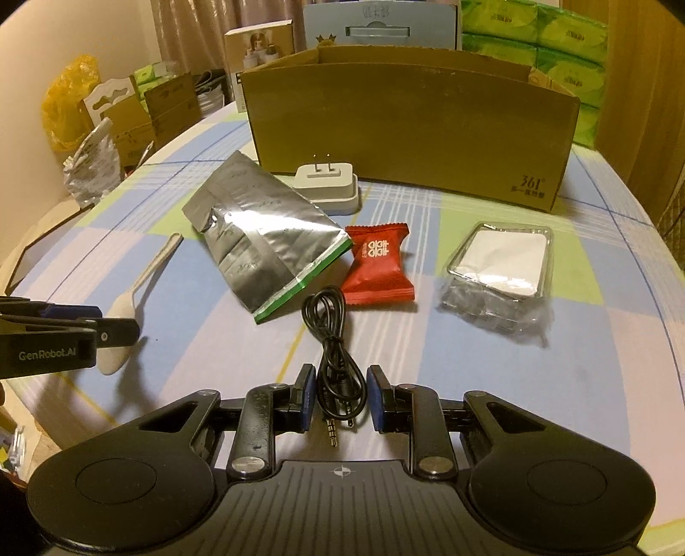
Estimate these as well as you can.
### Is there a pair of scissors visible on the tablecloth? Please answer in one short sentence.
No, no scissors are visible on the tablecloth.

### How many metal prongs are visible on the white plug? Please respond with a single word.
Two

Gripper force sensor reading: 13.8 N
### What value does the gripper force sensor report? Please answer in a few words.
It reports 13.8 N.

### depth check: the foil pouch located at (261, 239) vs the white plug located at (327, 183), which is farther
white plug

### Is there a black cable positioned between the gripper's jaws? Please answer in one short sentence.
Yes, a bundled black cable lies between the jaws.

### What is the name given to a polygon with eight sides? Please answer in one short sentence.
A polygon with eight sides is called an octagon.

